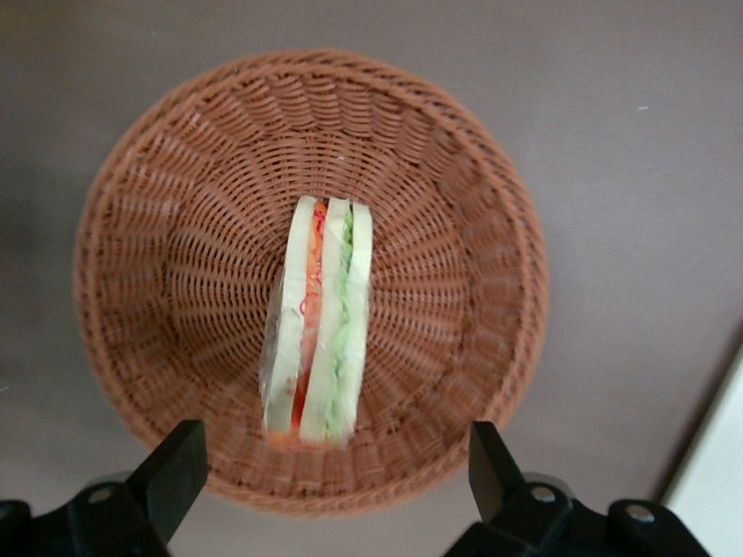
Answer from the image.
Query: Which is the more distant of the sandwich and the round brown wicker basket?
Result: the round brown wicker basket
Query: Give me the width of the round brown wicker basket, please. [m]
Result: around 0.290 m
